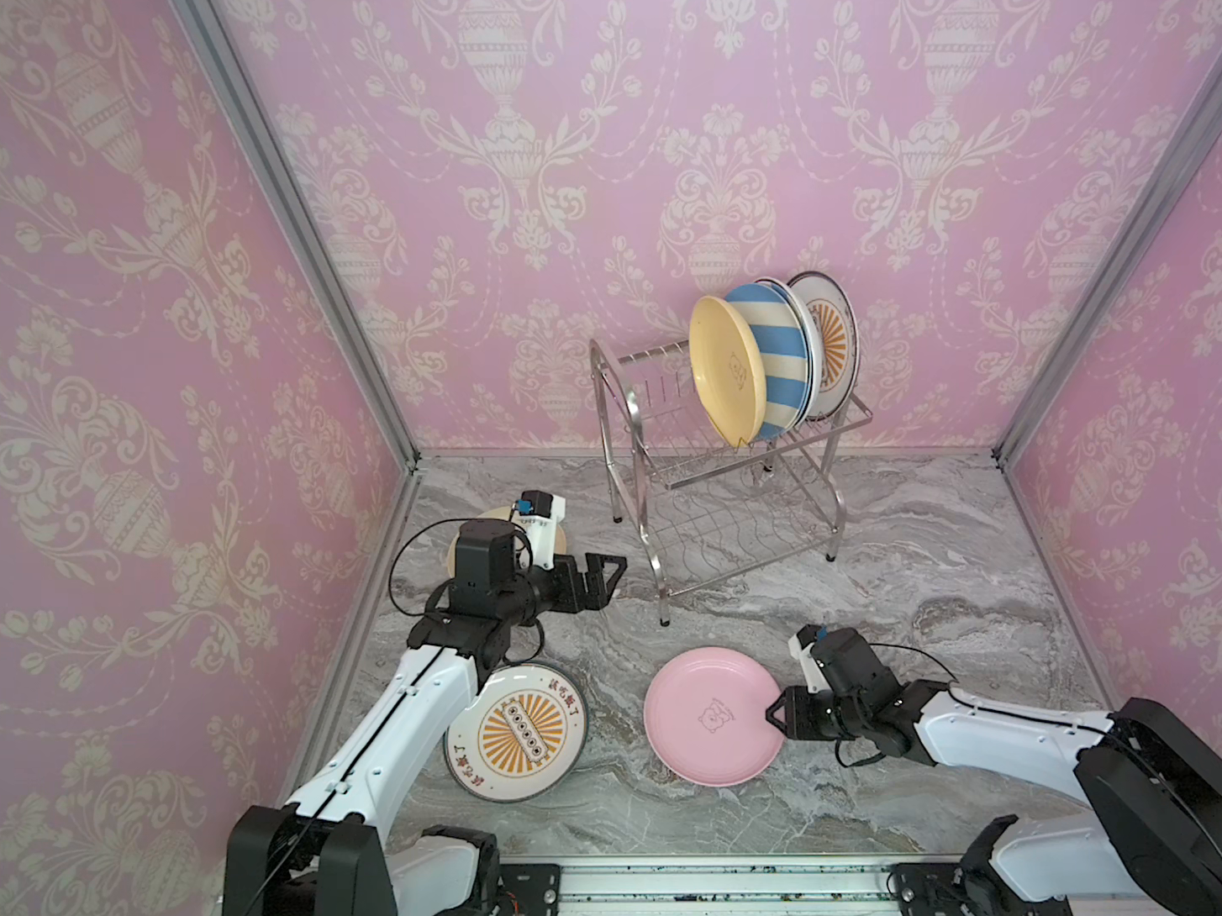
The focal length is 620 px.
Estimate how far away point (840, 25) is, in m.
0.733
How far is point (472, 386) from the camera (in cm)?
115.5
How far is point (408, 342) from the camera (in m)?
1.081
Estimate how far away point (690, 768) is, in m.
0.846
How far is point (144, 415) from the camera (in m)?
0.657
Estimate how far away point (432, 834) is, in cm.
65.5
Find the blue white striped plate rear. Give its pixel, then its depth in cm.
(787, 364), 79.0 cm
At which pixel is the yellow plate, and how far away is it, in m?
(728, 379), 0.860 m
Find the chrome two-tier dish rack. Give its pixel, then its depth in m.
(705, 511), 1.076 m
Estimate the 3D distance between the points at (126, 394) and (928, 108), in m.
0.980
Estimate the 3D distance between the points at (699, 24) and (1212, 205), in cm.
68.7
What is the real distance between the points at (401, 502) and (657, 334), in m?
0.601
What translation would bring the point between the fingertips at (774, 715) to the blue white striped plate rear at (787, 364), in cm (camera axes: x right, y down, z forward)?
0.1, -47.7, -9.9
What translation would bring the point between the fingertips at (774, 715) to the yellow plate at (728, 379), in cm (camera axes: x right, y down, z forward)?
-6.8, -47.3, -2.9
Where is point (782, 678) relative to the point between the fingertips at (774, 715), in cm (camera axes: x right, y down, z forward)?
2.1, -3.8, 5.3
